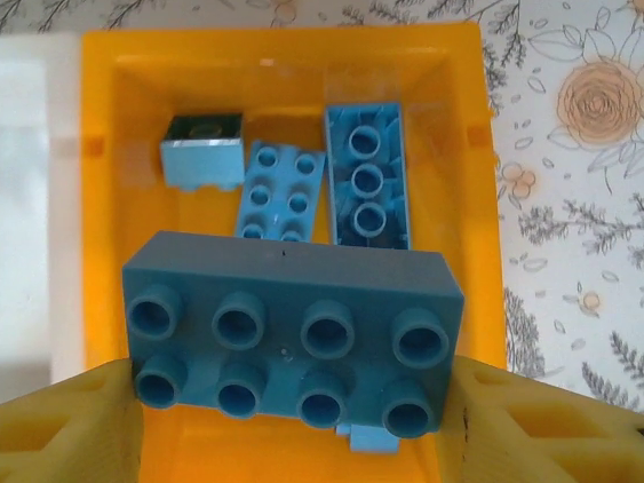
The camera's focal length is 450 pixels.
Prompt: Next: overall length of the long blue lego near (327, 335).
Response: 5.8 cm

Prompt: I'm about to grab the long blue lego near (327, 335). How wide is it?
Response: 3.4 cm

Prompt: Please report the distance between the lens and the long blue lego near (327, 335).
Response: 8.1 cm

